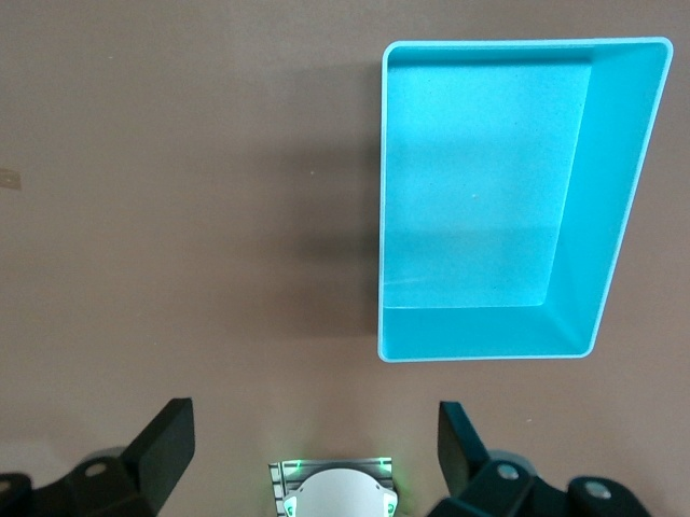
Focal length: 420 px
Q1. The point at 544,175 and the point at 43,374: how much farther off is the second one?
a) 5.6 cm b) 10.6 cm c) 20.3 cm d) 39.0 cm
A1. b

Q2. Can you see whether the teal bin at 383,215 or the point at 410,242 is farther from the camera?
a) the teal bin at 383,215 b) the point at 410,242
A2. b

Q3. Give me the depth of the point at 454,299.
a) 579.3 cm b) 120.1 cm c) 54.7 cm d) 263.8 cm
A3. c

